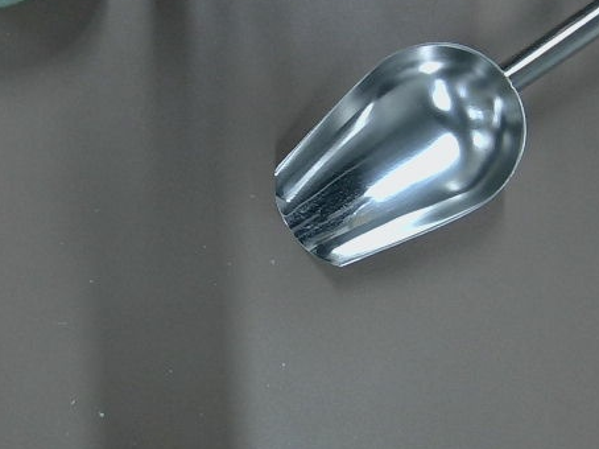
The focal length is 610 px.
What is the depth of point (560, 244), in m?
0.371
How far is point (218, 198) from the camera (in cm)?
38.3
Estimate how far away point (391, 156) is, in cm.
35.5
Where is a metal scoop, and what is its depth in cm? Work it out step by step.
Location: (420, 145)
Edges: (419, 45), (523, 149)
Size in the image = sqrt((523 - 419)^2 + (149 - 45)^2) = 147 px
True size ≈ 8.2 cm
Depth = focal length * true size / size in the image = 610 * 8.2 / 147 = 34.0 cm
